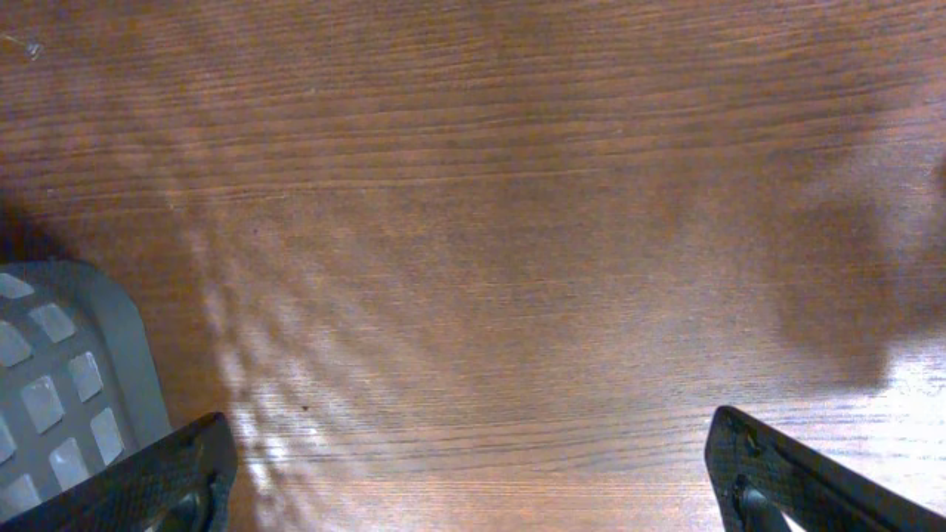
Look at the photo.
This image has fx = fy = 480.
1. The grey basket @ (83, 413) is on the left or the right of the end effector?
Left!
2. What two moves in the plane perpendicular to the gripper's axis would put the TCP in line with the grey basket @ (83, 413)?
Go 182 millimetres left and 86 millimetres down.
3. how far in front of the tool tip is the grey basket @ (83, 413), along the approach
Close to 97 millimetres.
